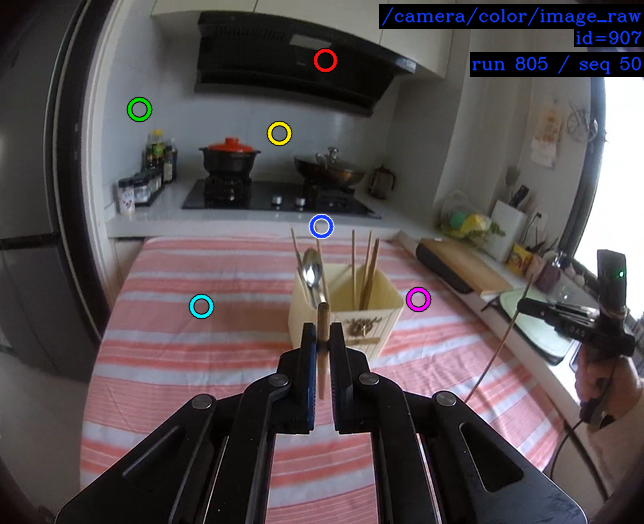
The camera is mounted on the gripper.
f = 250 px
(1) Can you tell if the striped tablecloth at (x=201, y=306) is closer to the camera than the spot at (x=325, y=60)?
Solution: Yes.
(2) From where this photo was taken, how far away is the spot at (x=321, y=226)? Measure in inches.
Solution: 30.7 inches.
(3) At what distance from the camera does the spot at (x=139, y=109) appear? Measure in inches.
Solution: 24.2 inches.
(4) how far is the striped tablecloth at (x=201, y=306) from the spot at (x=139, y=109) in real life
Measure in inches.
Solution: 33.0 inches.
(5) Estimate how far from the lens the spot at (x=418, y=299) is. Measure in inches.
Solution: 23.7 inches.
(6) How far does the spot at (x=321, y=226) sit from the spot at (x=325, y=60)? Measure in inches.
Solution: 29.3 inches.
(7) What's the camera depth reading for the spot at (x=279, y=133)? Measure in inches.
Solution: 42.6 inches.
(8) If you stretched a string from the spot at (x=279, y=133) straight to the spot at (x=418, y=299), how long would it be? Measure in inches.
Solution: 38.9 inches.
